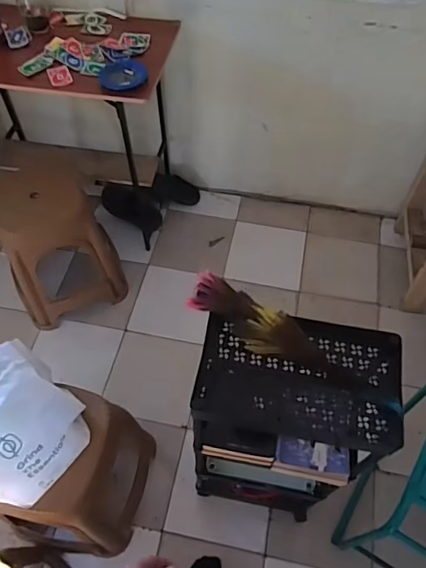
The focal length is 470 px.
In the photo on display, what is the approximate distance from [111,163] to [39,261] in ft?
1.644

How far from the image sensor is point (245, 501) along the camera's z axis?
1.341 m

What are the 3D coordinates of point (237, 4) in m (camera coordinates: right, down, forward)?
(0.075, -0.837, 1.412)

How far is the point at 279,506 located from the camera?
4.395 ft

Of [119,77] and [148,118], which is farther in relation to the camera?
[148,118]

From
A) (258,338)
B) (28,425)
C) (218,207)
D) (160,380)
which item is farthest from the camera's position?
(218,207)

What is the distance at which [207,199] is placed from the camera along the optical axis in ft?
6.556

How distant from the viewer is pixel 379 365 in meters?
0.793

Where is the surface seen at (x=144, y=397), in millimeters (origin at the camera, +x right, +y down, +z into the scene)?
(-225, 378, 1574)

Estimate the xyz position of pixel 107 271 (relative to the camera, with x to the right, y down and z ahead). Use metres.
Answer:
(-0.359, -0.041, 1.621)

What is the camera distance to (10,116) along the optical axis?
1882 millimetres

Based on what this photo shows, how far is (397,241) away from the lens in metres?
1.861

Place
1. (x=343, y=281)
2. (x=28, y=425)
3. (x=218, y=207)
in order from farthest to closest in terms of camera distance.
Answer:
(x=218, y=207) → (x=343, y=281) → (x=28, y=425)

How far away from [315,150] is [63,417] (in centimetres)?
135.8

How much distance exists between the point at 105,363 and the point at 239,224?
774 mm

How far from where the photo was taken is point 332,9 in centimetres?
137.1

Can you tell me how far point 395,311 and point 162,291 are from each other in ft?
2.775

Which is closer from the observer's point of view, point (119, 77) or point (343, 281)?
point (119, 77)

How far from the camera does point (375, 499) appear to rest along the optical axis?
1370 millimetres

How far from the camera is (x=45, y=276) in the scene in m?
1.613

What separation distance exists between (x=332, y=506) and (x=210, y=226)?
111.7 cm

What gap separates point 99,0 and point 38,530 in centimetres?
154.3

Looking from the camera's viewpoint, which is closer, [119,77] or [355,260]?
[119,77]
